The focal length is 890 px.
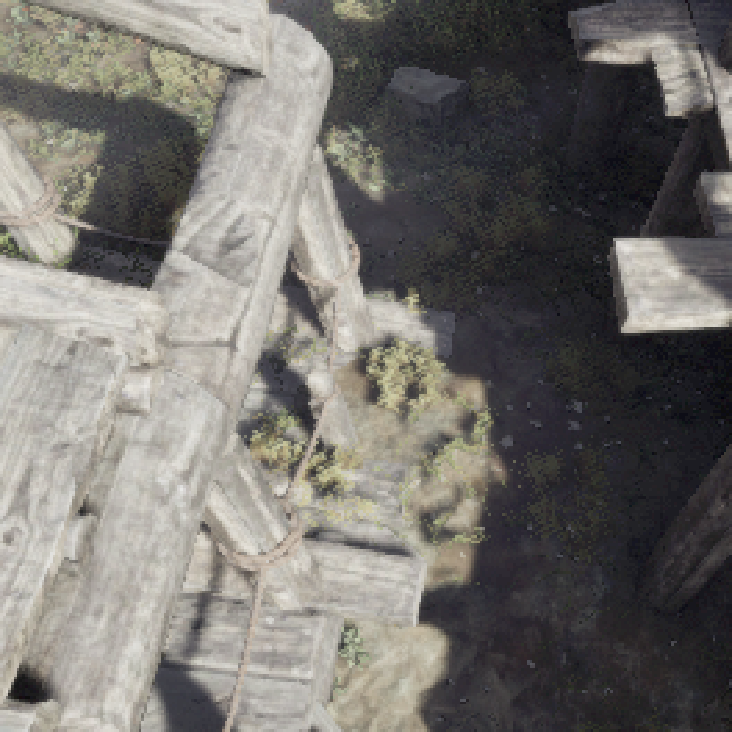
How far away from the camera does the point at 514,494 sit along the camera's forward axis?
21.9 ft

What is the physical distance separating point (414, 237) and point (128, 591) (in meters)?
5.51

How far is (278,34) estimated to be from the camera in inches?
246

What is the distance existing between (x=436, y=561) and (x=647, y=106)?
19.9 feet

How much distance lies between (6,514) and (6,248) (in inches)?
215

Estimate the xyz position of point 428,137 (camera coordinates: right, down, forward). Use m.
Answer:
(0.72, -2.21, 9.78)

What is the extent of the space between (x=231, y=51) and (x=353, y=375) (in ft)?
8.61

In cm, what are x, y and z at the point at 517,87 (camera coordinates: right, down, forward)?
(169, -285, 1023)

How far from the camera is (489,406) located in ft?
23.8

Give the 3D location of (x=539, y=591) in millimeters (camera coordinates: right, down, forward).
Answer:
(1302, 1694, 6426)

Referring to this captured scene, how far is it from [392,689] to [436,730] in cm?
46

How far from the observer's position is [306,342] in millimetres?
7791

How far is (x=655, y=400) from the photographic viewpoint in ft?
23.4

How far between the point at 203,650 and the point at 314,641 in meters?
0.73

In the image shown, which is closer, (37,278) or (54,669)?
(54,669)

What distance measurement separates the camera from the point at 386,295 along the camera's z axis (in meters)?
8.10

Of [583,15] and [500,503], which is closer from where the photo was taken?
[583,15]

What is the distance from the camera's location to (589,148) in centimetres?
896

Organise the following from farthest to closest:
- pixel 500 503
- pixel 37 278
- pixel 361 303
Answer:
pixel 361 303 > pixel 500 503 > pixel 37 278

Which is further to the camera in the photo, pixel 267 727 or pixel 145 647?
pixel 267 727

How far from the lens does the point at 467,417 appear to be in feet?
23.7

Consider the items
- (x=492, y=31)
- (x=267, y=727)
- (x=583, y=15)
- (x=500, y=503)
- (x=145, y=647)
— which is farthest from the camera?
(x=492, y=31)

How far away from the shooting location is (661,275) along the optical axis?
4.65 m
